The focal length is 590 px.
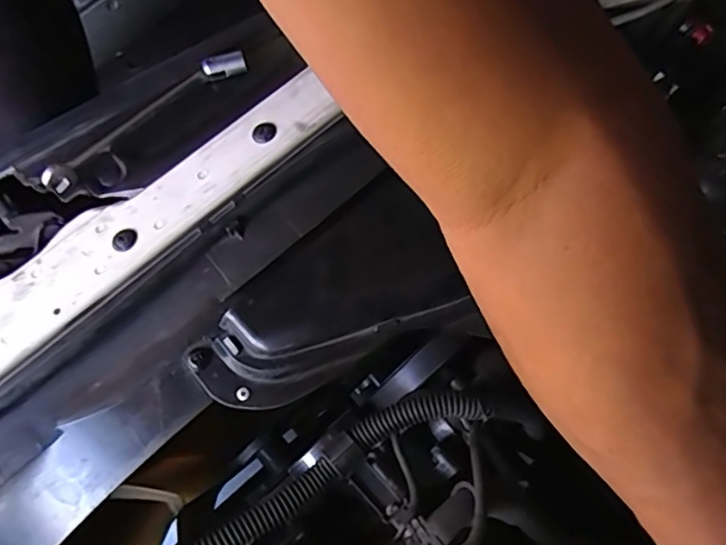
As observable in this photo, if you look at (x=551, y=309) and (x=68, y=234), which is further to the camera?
(x=68, y=234)

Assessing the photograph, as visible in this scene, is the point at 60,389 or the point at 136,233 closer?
the point at 60,389

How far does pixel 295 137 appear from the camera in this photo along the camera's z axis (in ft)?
1.552

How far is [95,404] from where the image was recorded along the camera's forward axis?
0.391 m

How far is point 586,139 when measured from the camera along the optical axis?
18.5 cm

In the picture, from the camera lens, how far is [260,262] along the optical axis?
419mm

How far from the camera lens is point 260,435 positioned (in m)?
0.614

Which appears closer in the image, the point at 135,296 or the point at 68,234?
the point at 135,296

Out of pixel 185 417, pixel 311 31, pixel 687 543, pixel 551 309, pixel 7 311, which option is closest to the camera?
pixel 311 31

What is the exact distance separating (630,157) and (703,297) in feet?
0.188

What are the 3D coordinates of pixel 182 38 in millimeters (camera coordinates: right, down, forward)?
(-441, -575, 1499)

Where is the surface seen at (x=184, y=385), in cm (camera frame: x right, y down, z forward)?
(-11.6, 7.4, 39.0)

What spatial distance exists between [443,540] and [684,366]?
18.7 cm

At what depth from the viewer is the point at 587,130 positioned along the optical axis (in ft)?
0.604

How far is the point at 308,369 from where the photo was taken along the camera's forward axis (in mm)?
384

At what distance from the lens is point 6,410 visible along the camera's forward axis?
0.387 m

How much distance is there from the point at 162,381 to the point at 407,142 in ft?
0.880

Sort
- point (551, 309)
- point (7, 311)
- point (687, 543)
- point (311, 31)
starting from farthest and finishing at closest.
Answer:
point (7, 311), point (687, 543), point (551, 309), point (311, 31)

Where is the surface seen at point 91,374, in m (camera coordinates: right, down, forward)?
(-0.177, 0.067, 0.395)

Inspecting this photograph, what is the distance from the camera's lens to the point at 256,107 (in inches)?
19.31

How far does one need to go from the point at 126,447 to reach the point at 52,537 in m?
0.081

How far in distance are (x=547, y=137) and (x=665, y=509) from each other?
168mm

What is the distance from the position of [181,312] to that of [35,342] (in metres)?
0.112
